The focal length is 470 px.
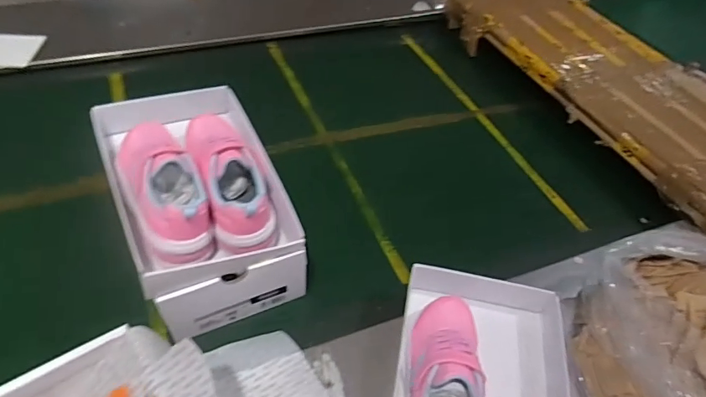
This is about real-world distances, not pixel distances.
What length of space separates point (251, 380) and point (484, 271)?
649 mm

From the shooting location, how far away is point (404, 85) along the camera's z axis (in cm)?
129.2

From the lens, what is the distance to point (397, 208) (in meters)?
1.206

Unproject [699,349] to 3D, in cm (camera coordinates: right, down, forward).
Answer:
(39.5, 17.2, 53.8)

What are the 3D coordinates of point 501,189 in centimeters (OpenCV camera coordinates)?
(31.4, -1.9, 99.7)

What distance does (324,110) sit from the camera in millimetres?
1435

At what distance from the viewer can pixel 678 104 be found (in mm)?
949

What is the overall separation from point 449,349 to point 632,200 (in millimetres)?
618

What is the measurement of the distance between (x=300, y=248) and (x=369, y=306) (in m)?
0.160

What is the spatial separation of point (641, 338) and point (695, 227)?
1.155 feet

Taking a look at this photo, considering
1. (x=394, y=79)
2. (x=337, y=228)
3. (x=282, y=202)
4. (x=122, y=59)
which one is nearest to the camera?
(x=282, y=202)

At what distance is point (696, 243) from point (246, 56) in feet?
3.116

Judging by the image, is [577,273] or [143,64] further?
[143,64]

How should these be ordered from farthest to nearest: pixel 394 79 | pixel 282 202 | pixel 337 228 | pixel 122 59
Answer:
pixel 394 79 → pixel 122 59 → pixel 337 228 → pixel 282 202

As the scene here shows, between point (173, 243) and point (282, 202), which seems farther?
point (282, 202)

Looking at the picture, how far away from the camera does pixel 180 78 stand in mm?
1062

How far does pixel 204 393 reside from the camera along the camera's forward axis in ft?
1.404

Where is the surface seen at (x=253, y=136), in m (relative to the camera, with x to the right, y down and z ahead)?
(-0.145, -0.090, 0.688)

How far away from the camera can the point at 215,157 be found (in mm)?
576

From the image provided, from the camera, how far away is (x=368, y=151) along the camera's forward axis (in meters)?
1.220

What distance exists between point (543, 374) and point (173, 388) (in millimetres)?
435

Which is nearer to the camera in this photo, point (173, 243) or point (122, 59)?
point (173, 243)

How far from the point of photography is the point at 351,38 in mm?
1335
